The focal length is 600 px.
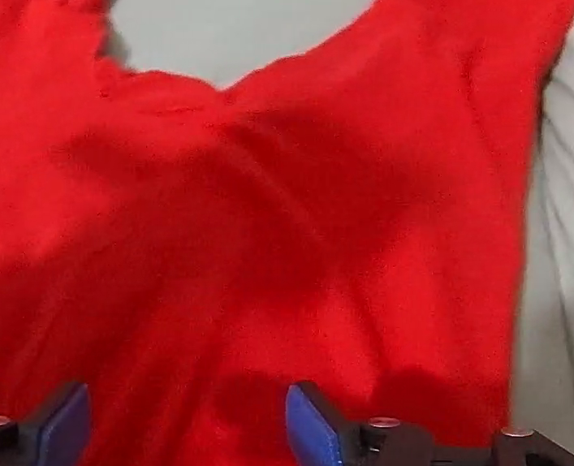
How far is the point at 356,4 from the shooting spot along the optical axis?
456 millimetres

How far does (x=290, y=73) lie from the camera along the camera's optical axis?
14.87 inches

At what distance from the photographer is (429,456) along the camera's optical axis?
0.09 m

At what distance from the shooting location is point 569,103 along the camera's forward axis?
1.313ft

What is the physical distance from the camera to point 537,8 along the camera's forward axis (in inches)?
17.15

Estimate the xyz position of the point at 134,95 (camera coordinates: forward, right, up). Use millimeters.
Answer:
(357, -91, 84)

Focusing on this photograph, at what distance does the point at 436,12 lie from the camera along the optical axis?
16.67 inches

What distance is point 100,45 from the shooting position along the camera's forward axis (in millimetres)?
393

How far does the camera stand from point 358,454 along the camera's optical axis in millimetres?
91

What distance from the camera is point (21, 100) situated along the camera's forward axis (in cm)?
35.0
